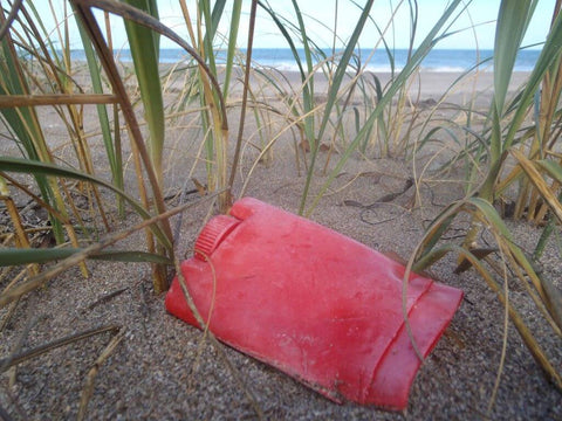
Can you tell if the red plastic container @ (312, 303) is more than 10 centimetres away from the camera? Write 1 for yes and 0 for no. 1
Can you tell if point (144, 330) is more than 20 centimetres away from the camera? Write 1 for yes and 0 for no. 1
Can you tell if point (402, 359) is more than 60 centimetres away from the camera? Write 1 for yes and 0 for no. 0
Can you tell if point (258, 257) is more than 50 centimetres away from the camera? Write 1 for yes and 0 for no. 0
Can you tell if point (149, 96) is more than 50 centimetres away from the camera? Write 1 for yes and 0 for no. 0
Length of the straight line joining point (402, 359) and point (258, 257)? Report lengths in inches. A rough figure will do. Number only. 3
